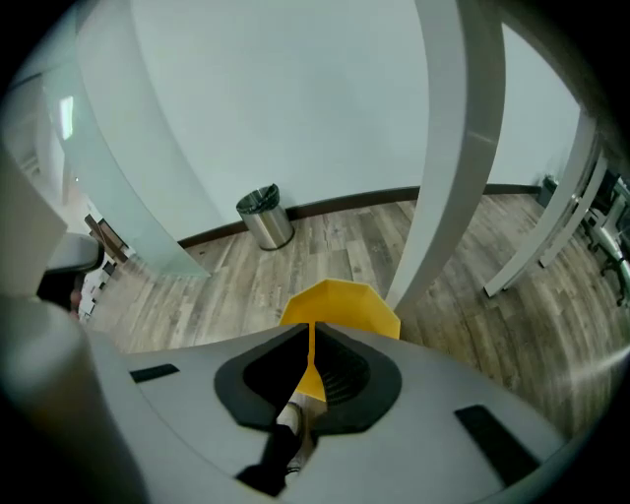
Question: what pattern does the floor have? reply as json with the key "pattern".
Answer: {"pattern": "wood grain planks"}

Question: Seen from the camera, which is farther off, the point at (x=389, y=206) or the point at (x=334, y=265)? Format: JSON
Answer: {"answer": "point at (x=389, y=206)"}

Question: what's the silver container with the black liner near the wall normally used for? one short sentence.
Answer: it's used for throwing away trash.

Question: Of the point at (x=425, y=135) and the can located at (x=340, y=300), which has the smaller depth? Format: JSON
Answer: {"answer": "can located at (x=340, y=300)"}

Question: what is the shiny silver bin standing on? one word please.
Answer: floor

